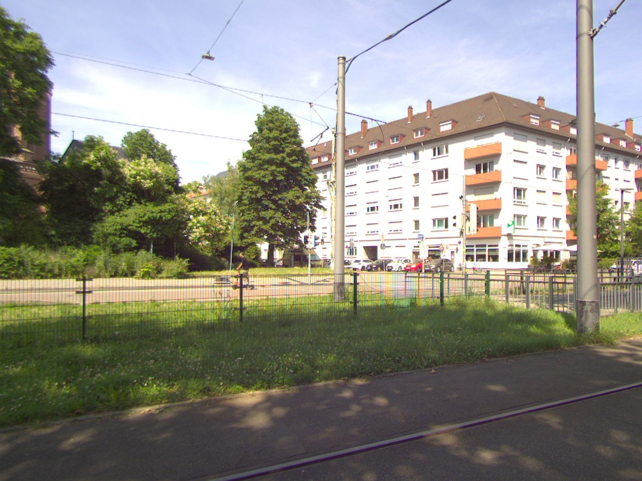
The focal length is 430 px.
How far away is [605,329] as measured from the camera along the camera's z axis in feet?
24.4

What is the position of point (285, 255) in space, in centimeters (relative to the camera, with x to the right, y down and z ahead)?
(-437, 181, 5305)

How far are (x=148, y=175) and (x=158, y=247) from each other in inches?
210

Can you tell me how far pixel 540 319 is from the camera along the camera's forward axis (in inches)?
335

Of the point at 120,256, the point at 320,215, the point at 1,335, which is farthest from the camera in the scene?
the point at 320,215

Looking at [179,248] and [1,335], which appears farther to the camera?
[179,248]

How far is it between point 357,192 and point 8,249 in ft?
144

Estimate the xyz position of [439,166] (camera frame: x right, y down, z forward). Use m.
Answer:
(14.41, -8.58, 51.52)

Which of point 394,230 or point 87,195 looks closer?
point 87,195

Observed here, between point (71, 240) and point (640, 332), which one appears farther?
point (71, 240)

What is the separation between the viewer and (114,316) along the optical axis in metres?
9.19

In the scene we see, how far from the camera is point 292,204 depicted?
45236mm

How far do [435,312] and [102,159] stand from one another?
31.5 meters

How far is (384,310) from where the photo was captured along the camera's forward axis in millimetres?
9825

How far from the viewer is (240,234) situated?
44.5 metres

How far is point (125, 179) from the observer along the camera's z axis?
32.1 metres

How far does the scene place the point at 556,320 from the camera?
8.41 m

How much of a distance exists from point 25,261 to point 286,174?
23.7 metres

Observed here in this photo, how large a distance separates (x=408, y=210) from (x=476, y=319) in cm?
4764

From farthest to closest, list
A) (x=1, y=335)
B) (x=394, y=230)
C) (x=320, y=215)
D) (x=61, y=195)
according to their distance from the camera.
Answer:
(x=320, y=215), (x=394, y=230), (x=61, y=195), (x=1, y=335)

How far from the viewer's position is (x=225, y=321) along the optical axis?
8174mm

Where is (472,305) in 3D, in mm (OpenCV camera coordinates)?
(3799, 1581, 10550)

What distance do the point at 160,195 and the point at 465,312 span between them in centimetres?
2897
